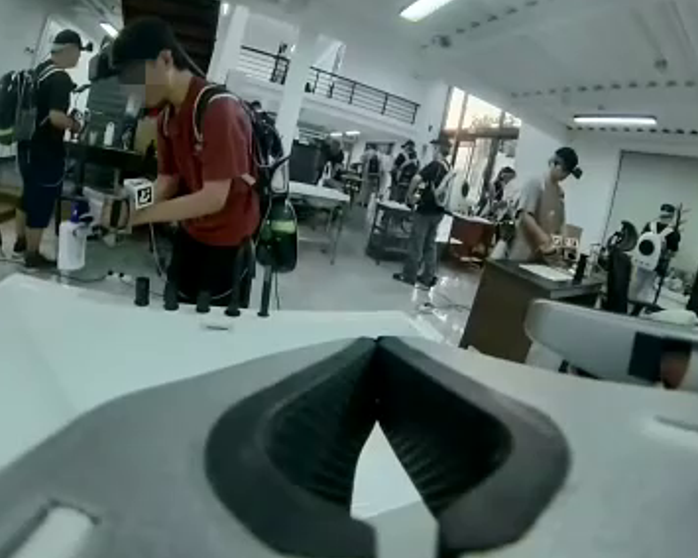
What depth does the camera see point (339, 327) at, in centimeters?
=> It's roughly 109.0 centimeters from the lens.
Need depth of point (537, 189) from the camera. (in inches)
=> Depth: 68.8 inches.
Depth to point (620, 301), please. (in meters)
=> It's roughly 1.316 meters from the lens.
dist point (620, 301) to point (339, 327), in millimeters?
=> Close to 1548 millimeters.
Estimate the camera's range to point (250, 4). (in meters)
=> It's 2.002 meters away.
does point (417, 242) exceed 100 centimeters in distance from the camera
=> Yes.
